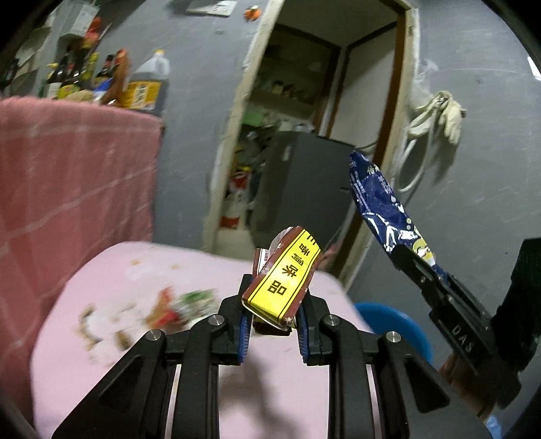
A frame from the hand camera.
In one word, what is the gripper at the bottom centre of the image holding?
Packet
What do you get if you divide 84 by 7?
Dividing 84 by 7 gives 12.
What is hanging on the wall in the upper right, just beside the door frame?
White gloves
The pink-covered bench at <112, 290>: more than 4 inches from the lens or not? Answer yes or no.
Yes.
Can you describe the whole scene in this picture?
A black gripper is in front of a table with a pale pink top, in a room with grey walls. A second black gripper reaches in from the right, and a doorway behind leads to a cluttered space with a large dark grey object. On the left, bottles and other containers stand on a surface draped with a reddish-pink cloth.
